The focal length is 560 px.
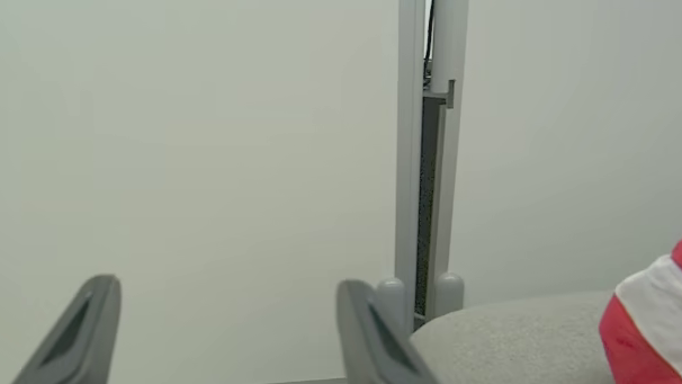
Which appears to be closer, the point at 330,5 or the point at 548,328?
the point at 548,328

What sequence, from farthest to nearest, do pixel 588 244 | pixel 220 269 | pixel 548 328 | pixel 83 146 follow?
pixel 588 244, pixel 220 269, pixel 83 146, pixel 548 328

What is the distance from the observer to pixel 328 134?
0.72m

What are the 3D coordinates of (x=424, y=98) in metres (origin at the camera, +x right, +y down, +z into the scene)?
(0.099, -0.113, 0.737)

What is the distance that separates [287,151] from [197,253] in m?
0.18

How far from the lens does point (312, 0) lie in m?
0.67

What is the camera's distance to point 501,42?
0.72 meters

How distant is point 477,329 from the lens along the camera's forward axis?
467 mm

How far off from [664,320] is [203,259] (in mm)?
555

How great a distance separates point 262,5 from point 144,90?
0.17 metres

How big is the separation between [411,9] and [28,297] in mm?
624

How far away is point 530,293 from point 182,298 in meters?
0.50

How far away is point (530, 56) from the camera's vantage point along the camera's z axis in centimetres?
73.5

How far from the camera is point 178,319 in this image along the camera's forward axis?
75.5cm

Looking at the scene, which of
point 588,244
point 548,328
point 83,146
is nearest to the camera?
point 548,328

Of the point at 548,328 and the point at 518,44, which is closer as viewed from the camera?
the point at 548,328

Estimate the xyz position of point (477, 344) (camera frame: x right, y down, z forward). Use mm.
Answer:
(105, 119, 446)

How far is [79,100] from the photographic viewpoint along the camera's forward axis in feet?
2.13

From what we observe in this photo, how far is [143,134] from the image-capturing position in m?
0.67

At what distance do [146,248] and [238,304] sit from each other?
6.00 inches

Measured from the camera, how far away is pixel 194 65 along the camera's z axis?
0.66m

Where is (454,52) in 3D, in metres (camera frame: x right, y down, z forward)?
(0.129, -0.163, 0.719)
